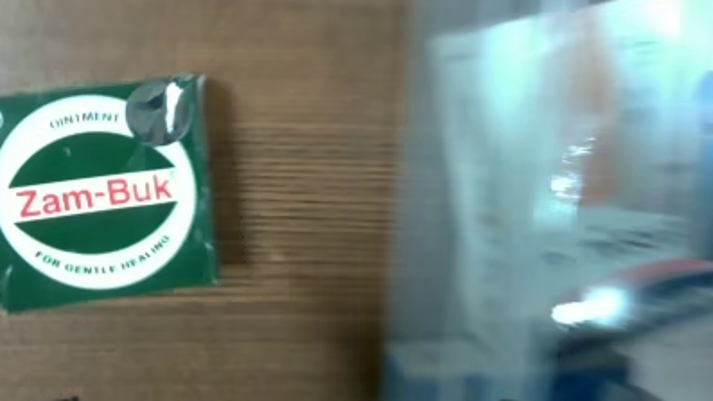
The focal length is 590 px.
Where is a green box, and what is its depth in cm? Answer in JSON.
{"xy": [87, 151], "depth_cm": 16.0}
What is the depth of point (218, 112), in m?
0.191
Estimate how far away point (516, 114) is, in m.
0.158
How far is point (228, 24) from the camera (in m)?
0.186
